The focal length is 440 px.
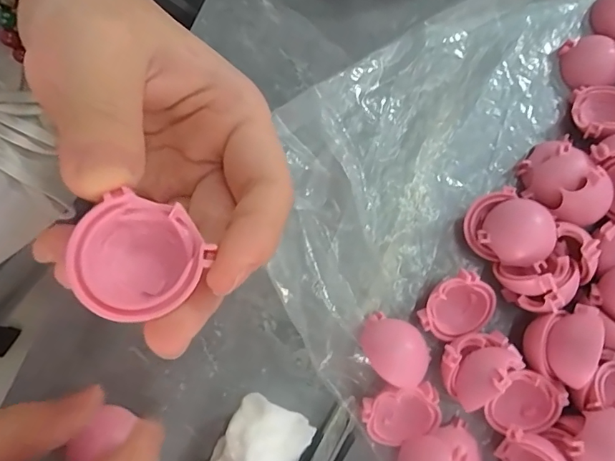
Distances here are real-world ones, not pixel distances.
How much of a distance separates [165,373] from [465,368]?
124 millimetres

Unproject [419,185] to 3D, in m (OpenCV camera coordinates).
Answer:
(0.052, -0.021, 0.200)

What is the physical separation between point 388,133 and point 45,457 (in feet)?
0.586

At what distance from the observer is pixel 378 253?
0.646 feet

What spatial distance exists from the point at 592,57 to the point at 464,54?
0.200 ft

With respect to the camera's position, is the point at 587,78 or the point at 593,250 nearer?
the point at 593,250

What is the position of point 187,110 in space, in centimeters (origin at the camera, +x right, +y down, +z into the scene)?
(-3.8, -3.9, 14.6)

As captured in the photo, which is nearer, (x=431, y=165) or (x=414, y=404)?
(x=414, y=404)

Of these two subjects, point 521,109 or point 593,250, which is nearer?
point 593,250

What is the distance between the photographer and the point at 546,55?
0.211 meters

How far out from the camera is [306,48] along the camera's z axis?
212 millimetres

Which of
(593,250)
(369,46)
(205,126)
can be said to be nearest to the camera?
(205,126)

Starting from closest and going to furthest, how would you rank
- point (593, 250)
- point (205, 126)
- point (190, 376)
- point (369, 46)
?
point (205, 126) → point (593, 250) → point (190, 376) → point (369, 46)

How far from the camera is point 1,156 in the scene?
304 mm

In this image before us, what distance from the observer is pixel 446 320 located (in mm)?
187

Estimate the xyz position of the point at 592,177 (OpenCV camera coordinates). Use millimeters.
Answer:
(118, -22, 173)

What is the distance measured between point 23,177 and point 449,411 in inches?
11.83

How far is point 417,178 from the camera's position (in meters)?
0.201

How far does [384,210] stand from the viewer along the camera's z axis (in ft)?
0.658

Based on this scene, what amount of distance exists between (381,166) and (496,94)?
0.069m

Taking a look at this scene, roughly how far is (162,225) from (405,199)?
0.387 ft

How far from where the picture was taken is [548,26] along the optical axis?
0.697 ft

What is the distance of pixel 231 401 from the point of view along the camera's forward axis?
191 mm
